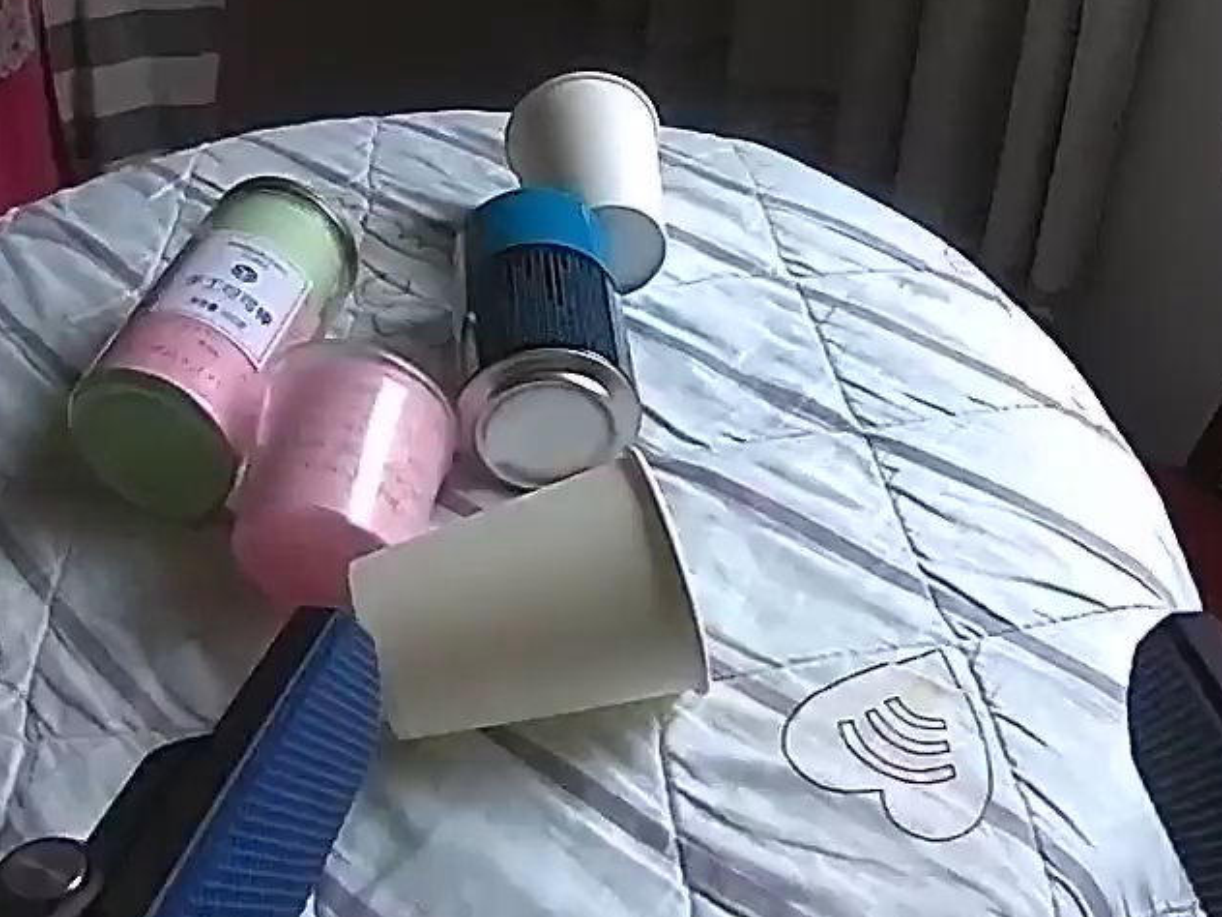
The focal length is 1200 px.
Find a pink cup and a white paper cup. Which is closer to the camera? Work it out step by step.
Pink cup: pixel (356, 442), depth ≈ 34.1 cm
White paper cup: pixel (538, 606), depth ≈ 29.5 cm
Comparison: 29.5 < 34.1
Answer: white paper cup
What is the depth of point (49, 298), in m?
0.469
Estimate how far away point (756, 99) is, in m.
1.310
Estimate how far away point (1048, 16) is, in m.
0.920
